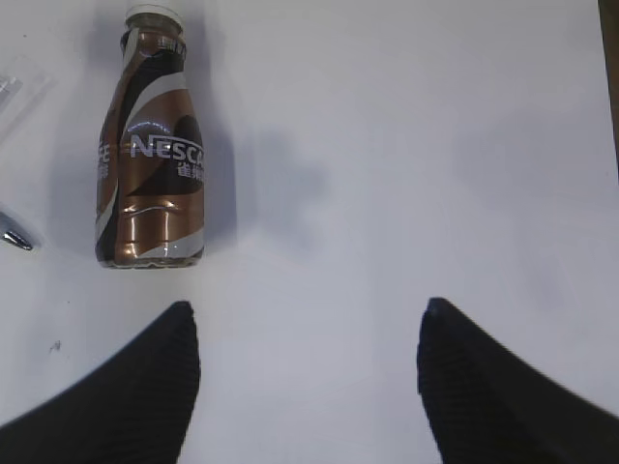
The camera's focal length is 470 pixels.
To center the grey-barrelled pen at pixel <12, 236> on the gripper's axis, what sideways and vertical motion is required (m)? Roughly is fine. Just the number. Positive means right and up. [-0.17, -0.06]
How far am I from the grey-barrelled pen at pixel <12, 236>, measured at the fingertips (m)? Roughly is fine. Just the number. 0.24
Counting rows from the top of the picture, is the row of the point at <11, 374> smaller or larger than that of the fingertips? larger
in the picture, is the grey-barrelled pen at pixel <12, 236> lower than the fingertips no
